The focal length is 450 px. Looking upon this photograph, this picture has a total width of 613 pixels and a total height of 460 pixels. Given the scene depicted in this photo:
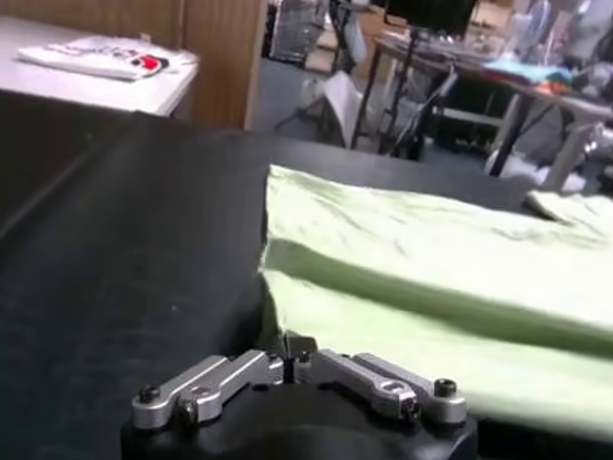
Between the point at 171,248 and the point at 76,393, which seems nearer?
the point at 76,393

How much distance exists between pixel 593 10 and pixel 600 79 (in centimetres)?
41.3

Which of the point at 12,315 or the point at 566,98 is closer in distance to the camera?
the point at 12,315

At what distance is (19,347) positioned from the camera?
209 millimetres

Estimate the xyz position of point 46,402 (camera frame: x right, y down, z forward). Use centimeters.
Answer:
(-11.6, 7.7, 18.7)

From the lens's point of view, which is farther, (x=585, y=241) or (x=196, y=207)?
(x=585, y=241)

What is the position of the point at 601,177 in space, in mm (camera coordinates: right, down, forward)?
(1927, -341, 3095)

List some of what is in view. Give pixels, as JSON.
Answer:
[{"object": "shirt", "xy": [468, 284]}]

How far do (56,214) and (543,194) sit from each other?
562 millimetres

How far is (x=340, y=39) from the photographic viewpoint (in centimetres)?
368.8

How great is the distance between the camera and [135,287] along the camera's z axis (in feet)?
0.887

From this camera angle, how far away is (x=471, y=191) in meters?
0.573

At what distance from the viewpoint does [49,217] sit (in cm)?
31.5

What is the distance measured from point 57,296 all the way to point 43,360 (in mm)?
50

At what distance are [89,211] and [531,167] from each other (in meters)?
2.933

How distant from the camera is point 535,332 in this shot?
0.297m

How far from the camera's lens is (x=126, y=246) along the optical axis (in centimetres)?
30.6

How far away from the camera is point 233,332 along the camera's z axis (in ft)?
0.847
